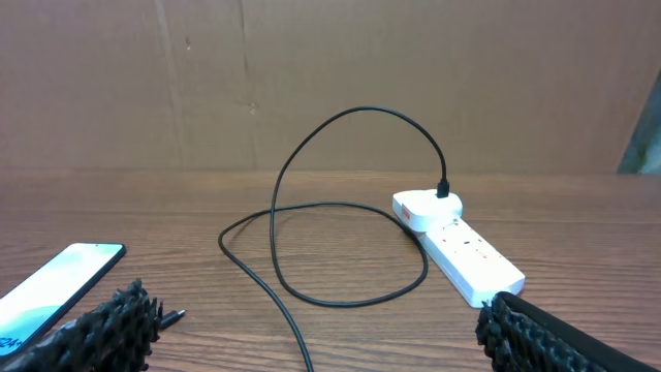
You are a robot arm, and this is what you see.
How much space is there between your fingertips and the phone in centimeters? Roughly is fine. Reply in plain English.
39cm from the fingertips.
